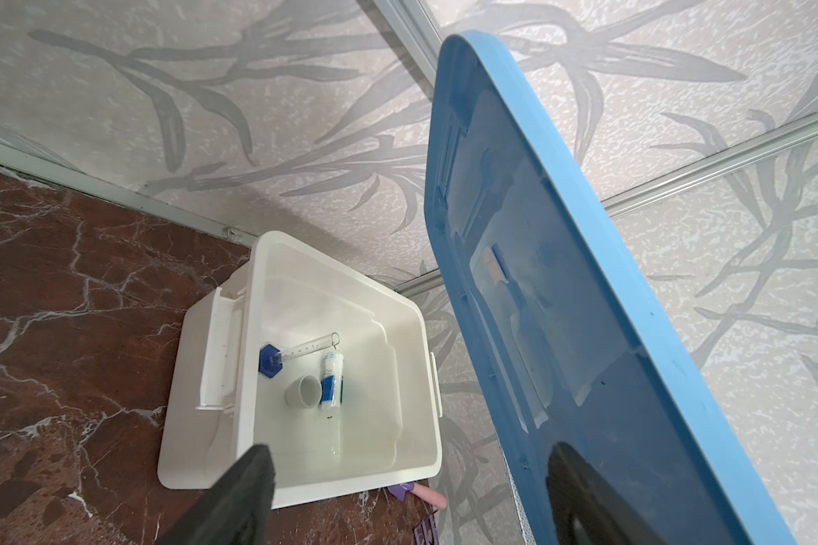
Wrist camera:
the open white bin @ (344, 284) fingertip range (millimeters)	397
